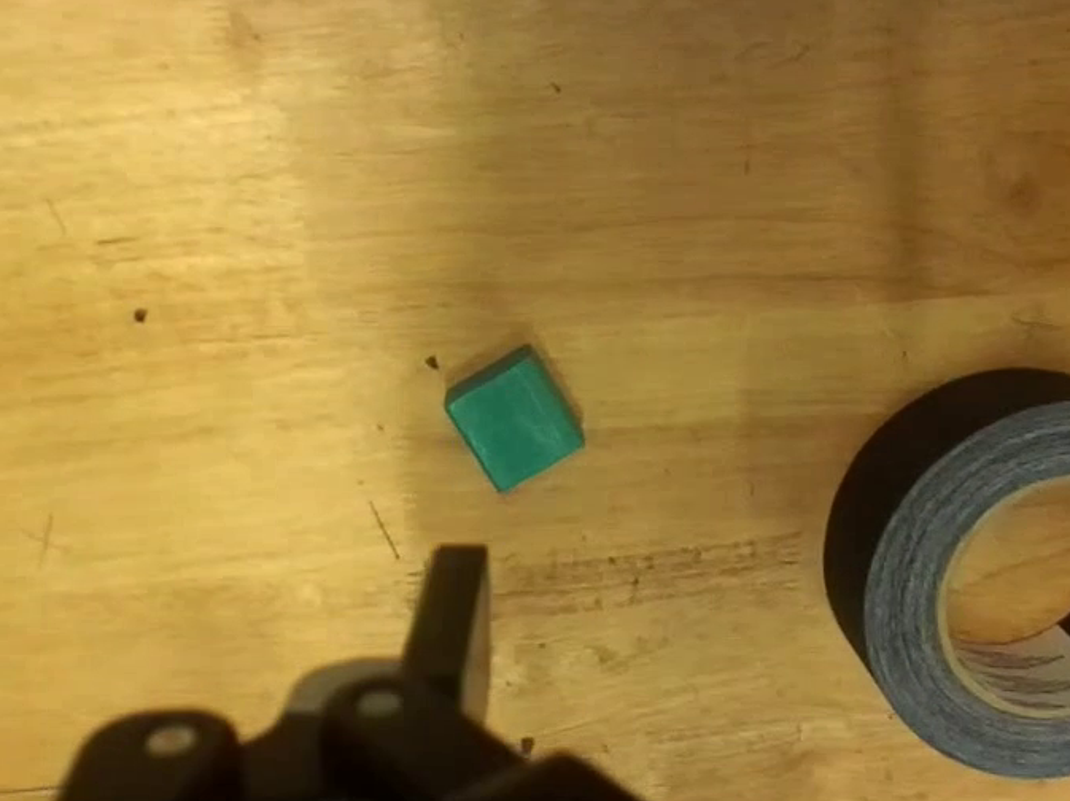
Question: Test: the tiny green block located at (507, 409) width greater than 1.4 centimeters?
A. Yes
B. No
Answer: A.

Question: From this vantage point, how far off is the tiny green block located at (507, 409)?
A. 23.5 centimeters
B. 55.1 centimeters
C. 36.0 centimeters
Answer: C.

